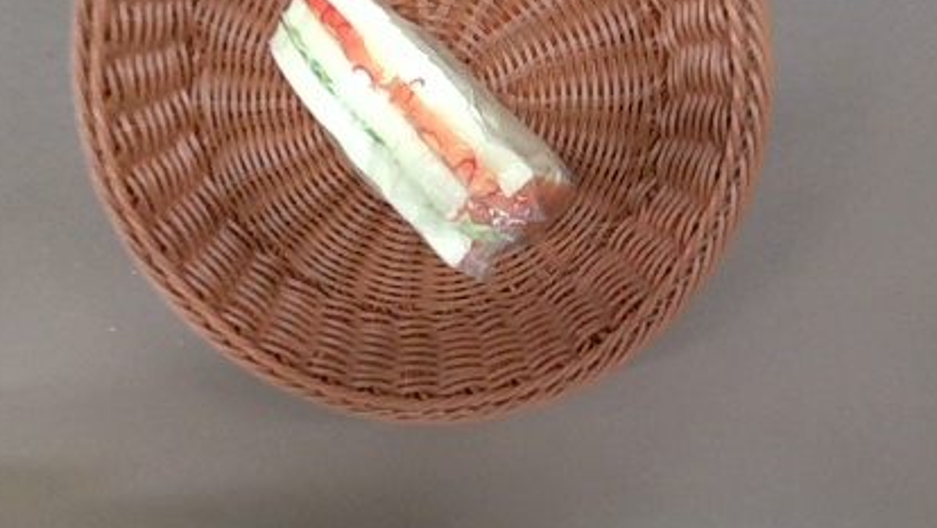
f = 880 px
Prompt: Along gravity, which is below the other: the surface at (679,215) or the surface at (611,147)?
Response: the surface at (611,147)

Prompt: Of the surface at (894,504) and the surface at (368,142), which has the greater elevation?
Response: the surface at (368,142)

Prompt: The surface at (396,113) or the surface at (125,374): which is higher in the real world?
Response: the surface at (396,113)

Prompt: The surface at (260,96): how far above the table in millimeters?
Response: ~17 mm

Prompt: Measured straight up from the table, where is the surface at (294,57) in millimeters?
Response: ~49 mm

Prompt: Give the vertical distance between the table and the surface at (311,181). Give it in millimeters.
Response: ~16 mm

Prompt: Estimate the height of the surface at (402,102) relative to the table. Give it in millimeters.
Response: ~95 mm

